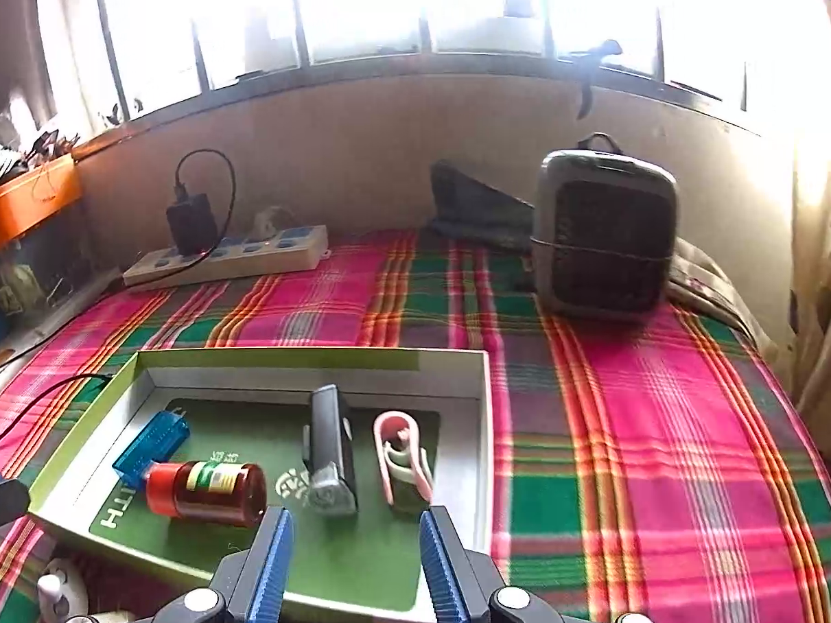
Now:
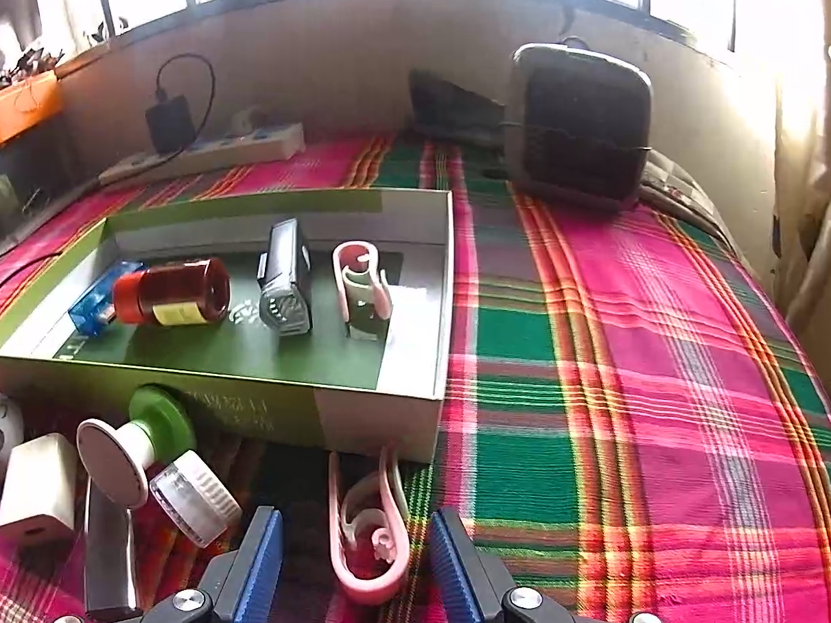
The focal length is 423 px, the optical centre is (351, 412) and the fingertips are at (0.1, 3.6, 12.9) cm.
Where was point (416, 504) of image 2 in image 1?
out of view
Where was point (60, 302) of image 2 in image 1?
[100, 445]
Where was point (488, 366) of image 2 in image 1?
[521, 544]
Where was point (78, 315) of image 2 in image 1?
[121, 471]
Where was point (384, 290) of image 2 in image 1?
[425, 475]
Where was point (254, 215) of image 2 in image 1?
[291, 367]
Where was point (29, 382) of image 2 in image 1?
[81, 547]
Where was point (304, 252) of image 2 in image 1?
[345, 424]
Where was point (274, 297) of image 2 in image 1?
[321, 489]
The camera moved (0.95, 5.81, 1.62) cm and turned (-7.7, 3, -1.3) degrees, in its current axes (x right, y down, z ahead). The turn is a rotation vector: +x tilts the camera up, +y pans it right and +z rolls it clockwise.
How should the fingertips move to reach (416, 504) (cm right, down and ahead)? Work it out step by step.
In image 1: out of view, so can't triangulate
Depth ≈ 13.6 cm
Right of the camera = (x − centre x) × depth ÷ focal length = (416 − 351) × 13.6 ÷ 423 = 2.1 cm
Down from the camera = (y − centre y) × depth ÷ focal length = (504 − 412) × 13.6 ÷ 423 = 3.0 cm
Offset = (right, down, depth) − fingertips = (2.1, 3.0, 13.6) − (0.1, 3.6, 12.9) = (2.0, -0.6, 0.7) cm
Between the fingers? maybe
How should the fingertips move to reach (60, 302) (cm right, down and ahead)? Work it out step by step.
In image 1: (100, 445)
Lens distortion: too large to triangulate
Depth ≈ 22.5 cm
Right of the camera ≈ -19.3 cm
Down from the camera ≈ -7.3 cm
Offset = (right, down, depth) − fingertips = (-19.3, -7.3, 22.5) − (0.1, 3.6, 12.9) = (-19.4, -10.9, 9.6) cm
Between the fingers? no
